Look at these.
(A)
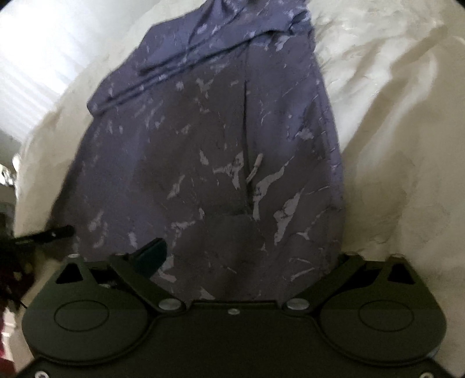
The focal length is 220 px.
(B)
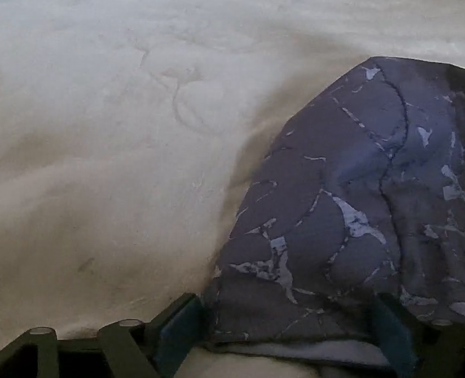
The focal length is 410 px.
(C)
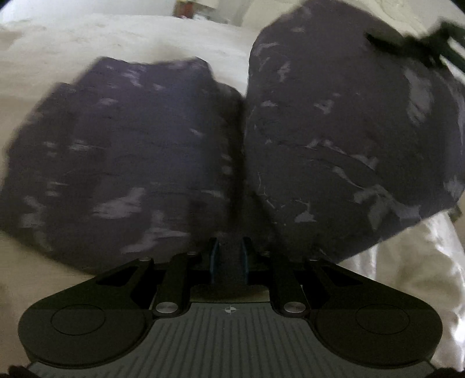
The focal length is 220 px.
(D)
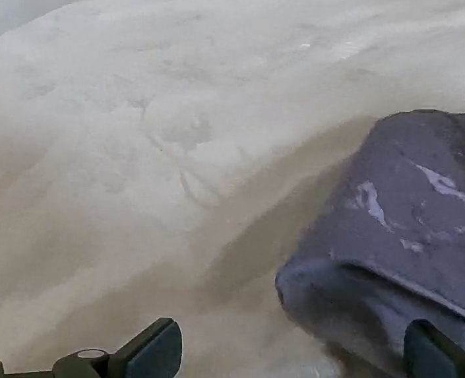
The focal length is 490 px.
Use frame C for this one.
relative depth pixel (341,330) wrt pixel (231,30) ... -861 millimeters.
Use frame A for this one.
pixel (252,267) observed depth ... 112 millimeters.
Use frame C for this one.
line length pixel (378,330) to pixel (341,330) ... 12 millimeters.
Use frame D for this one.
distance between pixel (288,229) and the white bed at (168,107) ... 144 millimeters.
